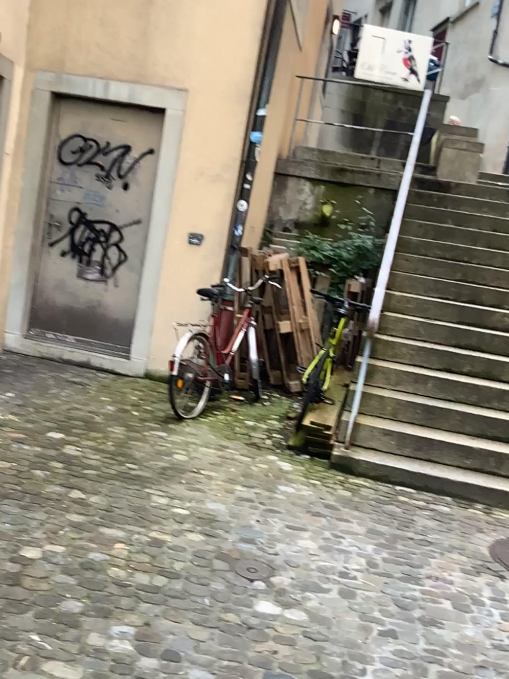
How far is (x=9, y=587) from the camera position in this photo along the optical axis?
2.97 m

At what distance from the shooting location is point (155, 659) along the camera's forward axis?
8.72 ft

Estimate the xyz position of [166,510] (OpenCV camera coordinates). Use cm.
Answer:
(-43, 84, 397)

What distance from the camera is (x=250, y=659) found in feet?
9.06

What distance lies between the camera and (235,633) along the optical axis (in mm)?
2928

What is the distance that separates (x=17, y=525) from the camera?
350cm

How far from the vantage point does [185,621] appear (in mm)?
2949

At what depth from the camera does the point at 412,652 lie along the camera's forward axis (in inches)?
118

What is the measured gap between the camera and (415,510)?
465 cm

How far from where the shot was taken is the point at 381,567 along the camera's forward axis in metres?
3.75
